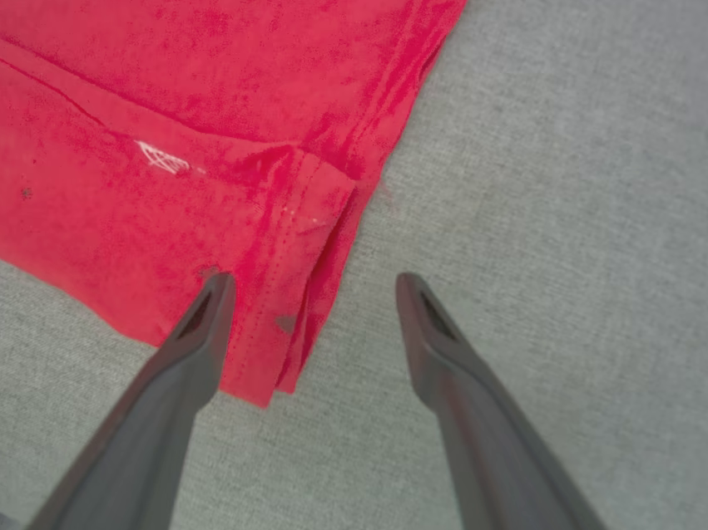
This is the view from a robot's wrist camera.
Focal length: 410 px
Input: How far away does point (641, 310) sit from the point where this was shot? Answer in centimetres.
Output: 16.3cm
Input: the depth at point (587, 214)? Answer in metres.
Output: 0.160m
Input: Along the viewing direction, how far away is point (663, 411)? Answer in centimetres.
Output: 16.5cm
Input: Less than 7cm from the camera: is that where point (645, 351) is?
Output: No
